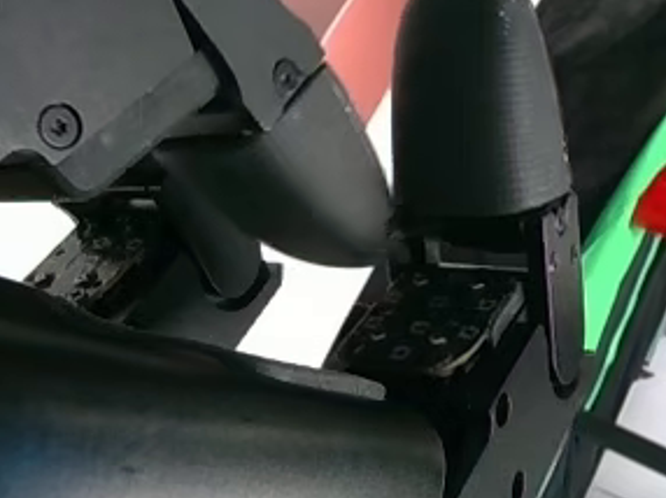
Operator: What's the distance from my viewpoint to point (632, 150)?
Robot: 91.7 cm
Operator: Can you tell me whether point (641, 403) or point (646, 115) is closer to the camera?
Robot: point (646, 115)
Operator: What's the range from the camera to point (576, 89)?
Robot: 94.1 cm
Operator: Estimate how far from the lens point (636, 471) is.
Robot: 180.1 cm
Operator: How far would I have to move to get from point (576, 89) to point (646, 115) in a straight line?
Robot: 7.8 cm
